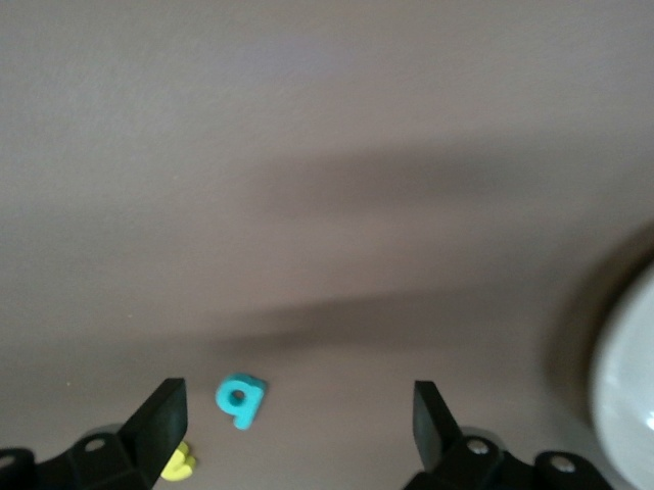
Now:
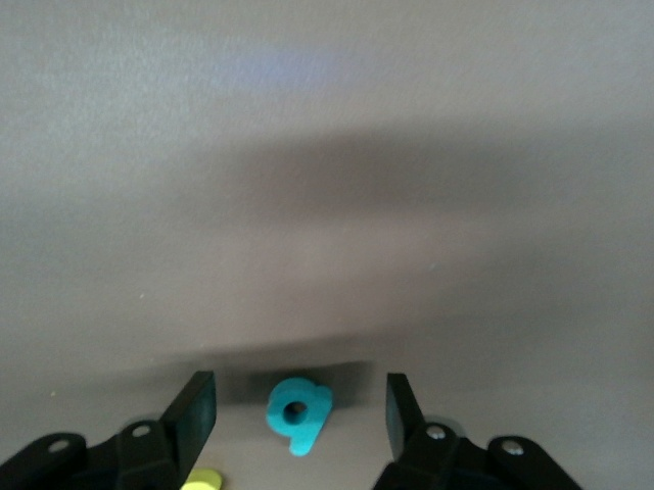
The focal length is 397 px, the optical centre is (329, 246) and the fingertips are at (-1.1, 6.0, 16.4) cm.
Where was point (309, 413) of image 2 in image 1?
[247, 399]
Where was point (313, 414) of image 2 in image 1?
[250, 399]
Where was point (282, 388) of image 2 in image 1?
[229, 379]
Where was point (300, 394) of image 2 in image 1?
[240, 384]
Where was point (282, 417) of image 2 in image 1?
[228, 400]
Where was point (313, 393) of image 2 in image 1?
[249, 384]
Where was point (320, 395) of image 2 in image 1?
[254, 385]
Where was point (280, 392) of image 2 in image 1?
[227, 382]
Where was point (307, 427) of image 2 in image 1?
[246, 408]
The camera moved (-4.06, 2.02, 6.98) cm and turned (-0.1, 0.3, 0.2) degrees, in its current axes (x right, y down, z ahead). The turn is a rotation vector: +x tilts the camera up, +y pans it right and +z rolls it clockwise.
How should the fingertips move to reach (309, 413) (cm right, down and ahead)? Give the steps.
In image 1: (247, 399)
Lens distortion: small
With the camera's turn undone = (247, 399) rotated by (0.1, -0.3, -0.2) degrees = (245, 399)
Shift in x = 245 - 309 = -64 px
Pixels from centre = 245 - 329 = -84 px
Depth = (focal length · move right - pixels from centre · move ahead) / shift = (397 · (-4.06) - (-84) · 6.98) / (-64) = (-1611.82 - (-586.32)) / (-64) = -1025.5 / (-64) = 16.0 cm
Right of the camera = (x - centre x) · depth / focal length = (309 - 329) · 16.0 / 397 = -0.8 cm
Down from the camera = (y - centre y) · depth / focal length = (413 - 246) · 16.0 / 397 = 6.7 cm
From the fingertips = (right, down, depth) - fingertips = (-0.8, 6.7, 16.0) - (-1.1, 6.0, 16.4) = (0.3, 0.7, -0.4) cm
If I closed now, would that point be between the fingertips? yes
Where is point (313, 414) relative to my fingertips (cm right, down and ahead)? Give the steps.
In image 1: (250, 399)
Lens distortion: small
With the camera's turn undone = (250, 399) rotated by (0.1, -0.3, -0.2) degrees = (248, 399)
Shift in x = 248 - 313 = -65 px
Pixels from centre = 248 - 329 = -81 px
Depth = (focal length · move right - pixels from centre · move ahead) / shift = (397 · (-4.06) - (-81) · 6.98) / (-65) = (-1611.82 - (-565.38)) / (-65) = -1046.44 / (-65) = 16.1 cm
Right of the camera = (x - centre x) · depth / focal length = (313 - 329) · 16.1 / 397 = -0.6 cm
Down from the camera = (y - centre y) · depth / focal length = (414 - 246) · 16.1 / 397 = 6.8 cm
From the fingertips = (right, down, depth) - fingertips = (-0.6, 6.8, 16.1) - (-1.1, 6.0, 16.4) = (0.5, 0.8, -0.3) cm
If I closed now, would that point be between the fingertips? yes
